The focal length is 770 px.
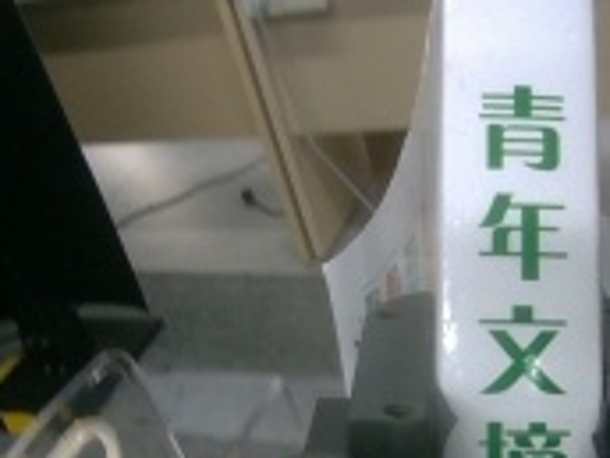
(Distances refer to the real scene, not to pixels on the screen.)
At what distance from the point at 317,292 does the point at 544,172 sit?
5.530 ft

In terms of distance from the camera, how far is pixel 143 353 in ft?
5.733

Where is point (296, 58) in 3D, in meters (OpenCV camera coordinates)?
(-0.011, -0.339, 1.609)

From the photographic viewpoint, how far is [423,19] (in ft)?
4.771

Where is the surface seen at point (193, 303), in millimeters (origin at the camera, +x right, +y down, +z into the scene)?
(-254, 178, 1862)

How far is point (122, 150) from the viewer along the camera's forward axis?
2.741 meters

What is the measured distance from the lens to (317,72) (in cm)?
161.0

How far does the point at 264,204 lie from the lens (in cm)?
218.3

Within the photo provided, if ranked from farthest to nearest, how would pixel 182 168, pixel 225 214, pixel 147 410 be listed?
pixel 182 168 → pixel 225 214 → pixel 147 410

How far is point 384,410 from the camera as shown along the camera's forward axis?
0.076 meters

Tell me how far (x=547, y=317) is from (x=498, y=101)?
2.6cm

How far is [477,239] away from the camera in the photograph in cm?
8.7

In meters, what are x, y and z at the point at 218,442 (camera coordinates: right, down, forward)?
(-0.043, 0.107, 0.388)

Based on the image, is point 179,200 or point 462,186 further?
point 179,200

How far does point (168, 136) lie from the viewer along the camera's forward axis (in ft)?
6.091

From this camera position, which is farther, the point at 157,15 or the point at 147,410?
the point at 157,15

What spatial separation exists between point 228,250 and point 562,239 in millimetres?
1953

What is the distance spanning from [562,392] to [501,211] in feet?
0.071

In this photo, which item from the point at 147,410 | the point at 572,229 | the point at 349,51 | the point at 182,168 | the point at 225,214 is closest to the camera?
the point at 572,229

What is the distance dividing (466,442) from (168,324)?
1.776 metres

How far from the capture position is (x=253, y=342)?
1.679m
